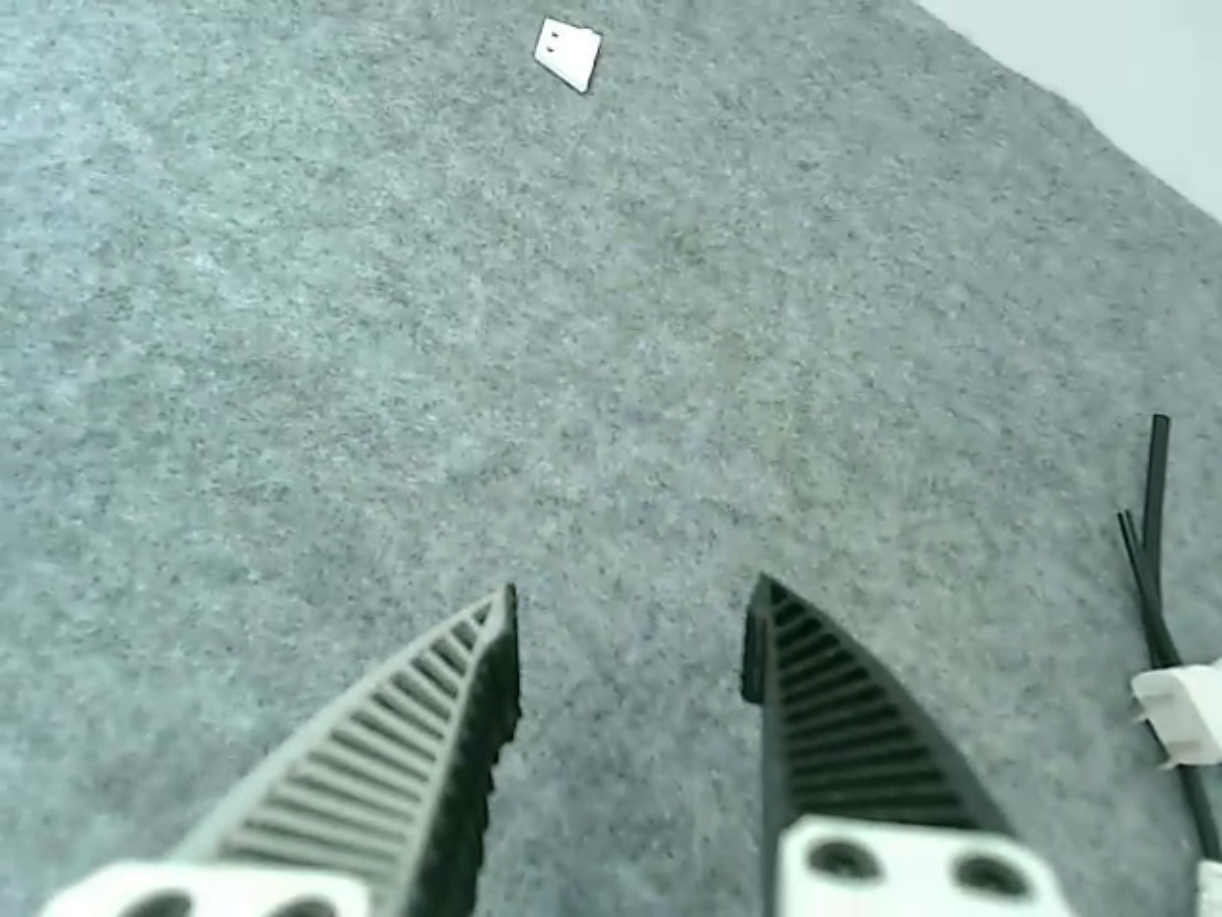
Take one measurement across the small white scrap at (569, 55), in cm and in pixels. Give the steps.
Real size ≈ 2.1 cm
Opposite edges: (534, 46), (595, 63)
Size in pixels = √((595 - 534)² + (63 - 46)²) = 63 px
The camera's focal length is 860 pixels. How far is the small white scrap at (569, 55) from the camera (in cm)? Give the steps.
Depth = focal length · real size / size in pixels = 860 · 2.1 / 63 = 28.7 cm
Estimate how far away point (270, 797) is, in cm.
8.5
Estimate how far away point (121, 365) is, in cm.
20.3
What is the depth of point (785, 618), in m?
0.120
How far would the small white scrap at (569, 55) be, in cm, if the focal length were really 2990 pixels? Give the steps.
Depth = focal length · real size / size in pixels = 2990 · 2.1 / 63 = 99.7 cm
